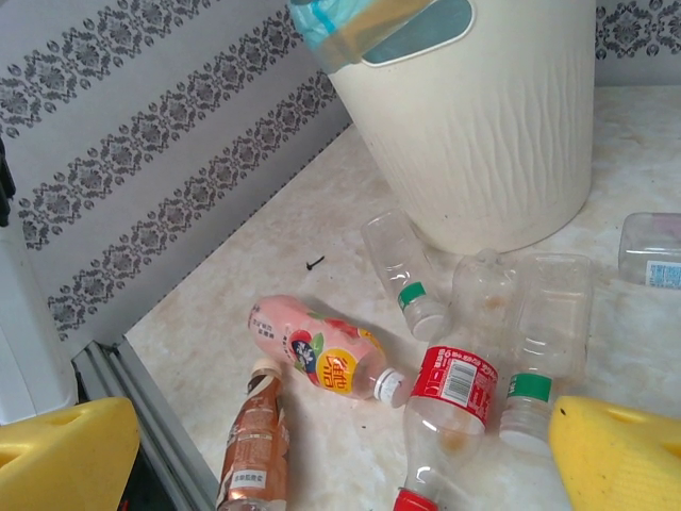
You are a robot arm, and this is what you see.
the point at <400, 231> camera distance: 47.5 centimetres
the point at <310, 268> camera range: 58.9 centimetres
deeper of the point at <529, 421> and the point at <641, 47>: the point at <641, 47>
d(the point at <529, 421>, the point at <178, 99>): 69.0 centimetres
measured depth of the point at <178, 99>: 69.8 centimetres
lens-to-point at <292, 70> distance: 82.2 centimetres
